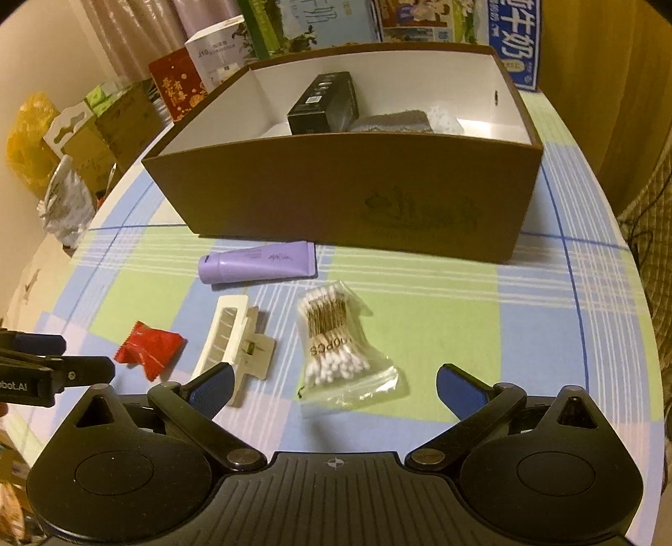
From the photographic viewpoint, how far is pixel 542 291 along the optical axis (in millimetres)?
224

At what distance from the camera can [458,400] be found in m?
0.11

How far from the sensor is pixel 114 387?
0.26m

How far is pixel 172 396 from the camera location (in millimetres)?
80

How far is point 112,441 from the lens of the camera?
0.05 metres

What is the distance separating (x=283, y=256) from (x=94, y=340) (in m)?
0.26

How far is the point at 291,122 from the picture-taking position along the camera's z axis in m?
0.31

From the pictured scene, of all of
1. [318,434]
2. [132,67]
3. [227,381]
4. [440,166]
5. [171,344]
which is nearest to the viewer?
[227,381]

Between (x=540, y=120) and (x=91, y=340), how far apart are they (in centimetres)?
68.8

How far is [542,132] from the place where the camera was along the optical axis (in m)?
0.33

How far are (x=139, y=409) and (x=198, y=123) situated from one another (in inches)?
13.76

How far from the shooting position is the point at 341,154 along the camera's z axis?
198 mm

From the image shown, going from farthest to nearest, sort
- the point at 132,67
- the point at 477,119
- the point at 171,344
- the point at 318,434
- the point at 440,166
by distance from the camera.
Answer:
the point at 132,67, the point at 477,119, the point at 171,344, the point at 318,434, the point at 440,166

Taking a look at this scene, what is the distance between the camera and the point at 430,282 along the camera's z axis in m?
0.25

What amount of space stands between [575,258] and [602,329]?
2.94 inches

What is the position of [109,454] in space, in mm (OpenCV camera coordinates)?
(-48, 34, 47)

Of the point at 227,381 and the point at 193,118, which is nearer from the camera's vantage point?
the point at 227,381

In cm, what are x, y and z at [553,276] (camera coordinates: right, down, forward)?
(19.0, -1.2, 22.8)

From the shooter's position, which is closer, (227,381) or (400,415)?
(227,381)

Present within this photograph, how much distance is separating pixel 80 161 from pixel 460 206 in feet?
4.54

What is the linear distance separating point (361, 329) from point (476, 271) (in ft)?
0.36

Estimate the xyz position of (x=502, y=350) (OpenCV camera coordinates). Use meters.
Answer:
(0.125, 0.045, 0.208)

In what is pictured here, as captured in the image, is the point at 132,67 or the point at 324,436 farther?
the point at 132,67
